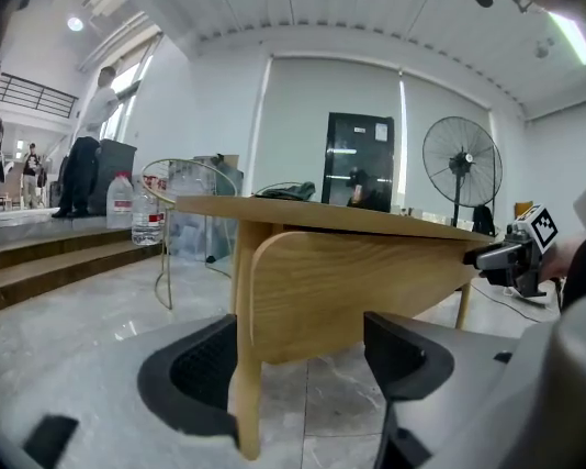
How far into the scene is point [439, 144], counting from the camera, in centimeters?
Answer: About 99.1 centimeters
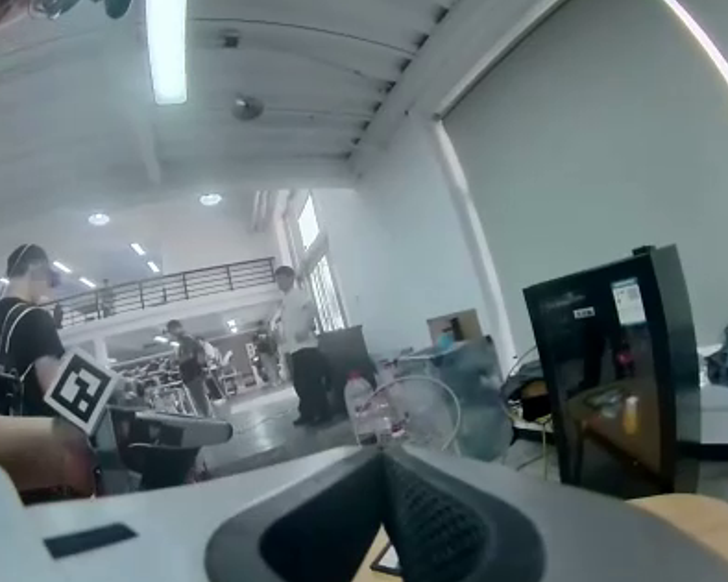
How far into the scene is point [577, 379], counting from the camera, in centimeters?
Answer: About 63.9 centimeters
